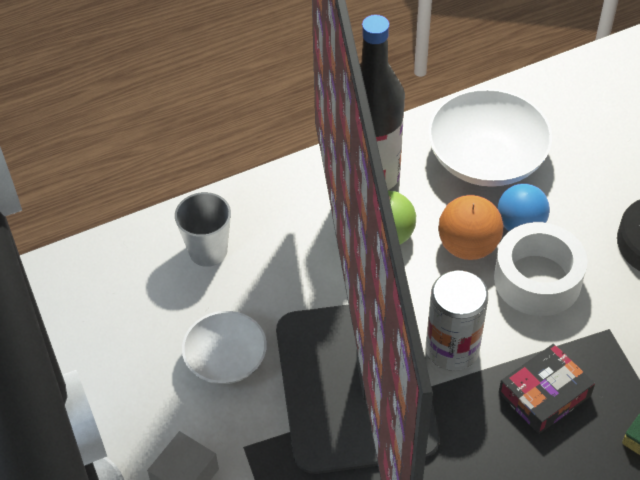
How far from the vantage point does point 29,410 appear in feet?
3.144

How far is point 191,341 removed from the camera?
148.3cm

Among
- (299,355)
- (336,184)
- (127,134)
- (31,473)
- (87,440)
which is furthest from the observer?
(127,134)

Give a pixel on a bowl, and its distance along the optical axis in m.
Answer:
(490,136), 1.693 m

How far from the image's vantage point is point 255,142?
2.637m

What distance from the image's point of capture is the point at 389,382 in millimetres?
1060

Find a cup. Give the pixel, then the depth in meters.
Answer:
(202, 221), 1.577 meters

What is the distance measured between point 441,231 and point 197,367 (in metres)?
0.350

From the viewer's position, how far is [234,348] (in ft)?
4.895

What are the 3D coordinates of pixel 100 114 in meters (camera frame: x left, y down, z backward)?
(0.483, -0.276, -2.694)

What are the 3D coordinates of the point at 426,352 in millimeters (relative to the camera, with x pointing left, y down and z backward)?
(-129, 136, -1484)

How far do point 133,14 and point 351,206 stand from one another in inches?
71.44

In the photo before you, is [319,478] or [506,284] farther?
[506,284]

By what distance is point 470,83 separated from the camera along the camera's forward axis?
2.733m

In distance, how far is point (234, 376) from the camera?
1.465 metres

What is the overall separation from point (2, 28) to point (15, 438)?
82.02 inches

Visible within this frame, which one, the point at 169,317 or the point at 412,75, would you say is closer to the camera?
the point at 169,317

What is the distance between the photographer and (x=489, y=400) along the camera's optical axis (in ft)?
4.742

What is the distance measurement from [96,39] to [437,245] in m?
1.495
